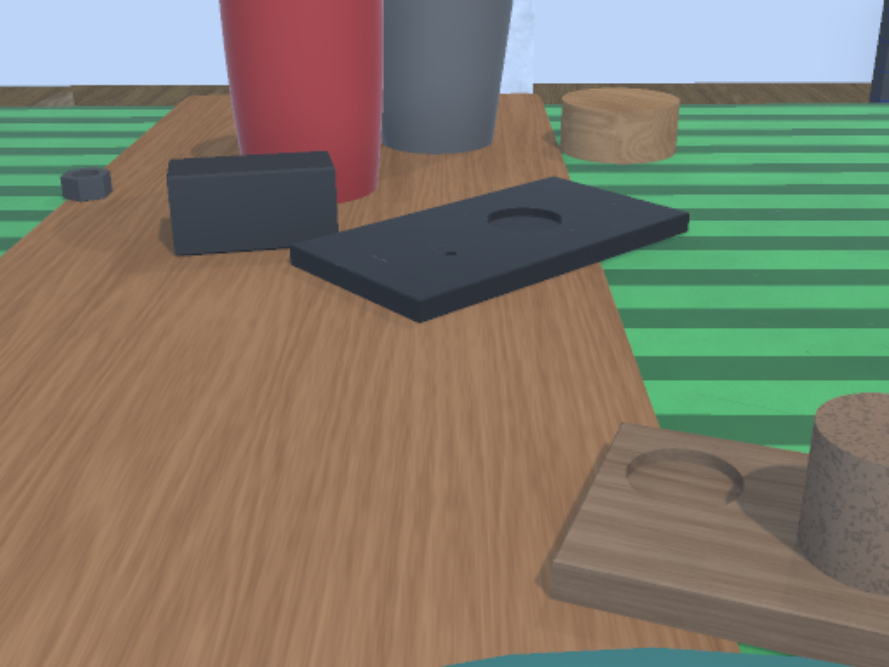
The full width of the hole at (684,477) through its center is 1.0 inches.
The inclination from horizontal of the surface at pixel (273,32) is 89°.
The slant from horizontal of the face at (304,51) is 88°.
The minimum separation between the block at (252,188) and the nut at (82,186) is 2.7 inches.
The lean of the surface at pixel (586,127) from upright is 0°.
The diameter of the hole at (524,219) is 1.2 inches.
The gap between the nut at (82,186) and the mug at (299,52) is 2.4 inches.
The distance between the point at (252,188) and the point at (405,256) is 2.7 inches.
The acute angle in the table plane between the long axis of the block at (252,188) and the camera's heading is 79°.
